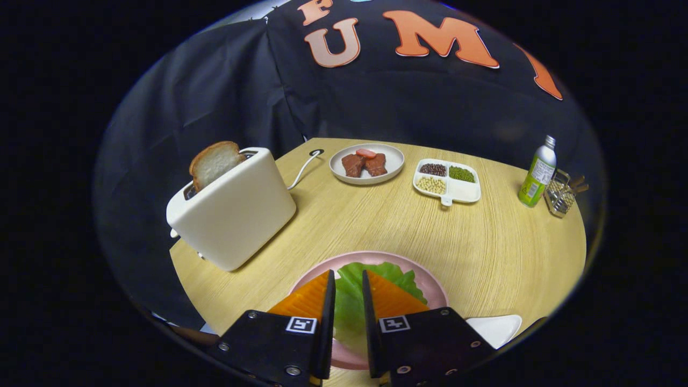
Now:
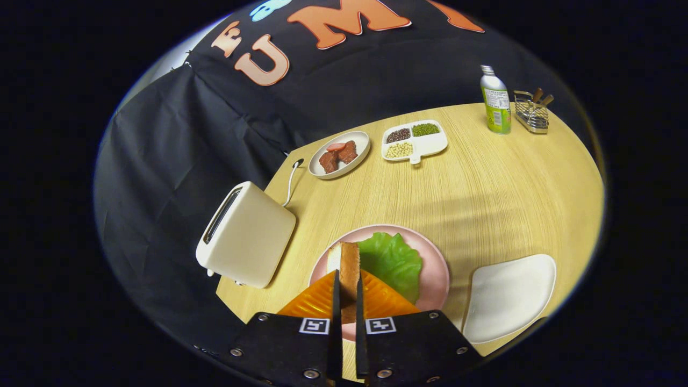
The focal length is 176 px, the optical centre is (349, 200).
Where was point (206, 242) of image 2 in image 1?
[186, 196]
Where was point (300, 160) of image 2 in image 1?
[320, 150]
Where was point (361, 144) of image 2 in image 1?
[393, 162]
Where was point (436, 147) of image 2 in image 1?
[468, 197]
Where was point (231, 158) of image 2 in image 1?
[251, 119]
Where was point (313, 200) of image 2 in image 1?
[322, 197]
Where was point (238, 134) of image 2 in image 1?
[270, 100]
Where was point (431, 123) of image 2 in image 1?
[469, 171]
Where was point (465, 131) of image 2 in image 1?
[496, 191]
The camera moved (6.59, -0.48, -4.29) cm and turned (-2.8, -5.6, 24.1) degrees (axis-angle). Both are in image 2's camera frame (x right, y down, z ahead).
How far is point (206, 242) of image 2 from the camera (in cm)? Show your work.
In image 1: (186, 196)
Lens distortion: too large to triangulate
Depth by eye ≈ 24.6 cm
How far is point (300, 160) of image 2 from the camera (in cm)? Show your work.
In image 1: (320, 150)
Lens distortion: too large to triangulate
Depth by eye ≈ 65.7 cm
